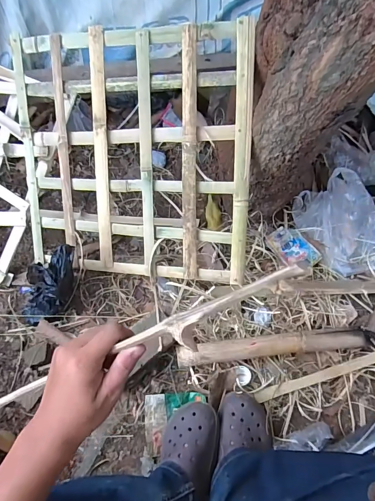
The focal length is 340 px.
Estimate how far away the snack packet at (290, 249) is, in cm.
85.6
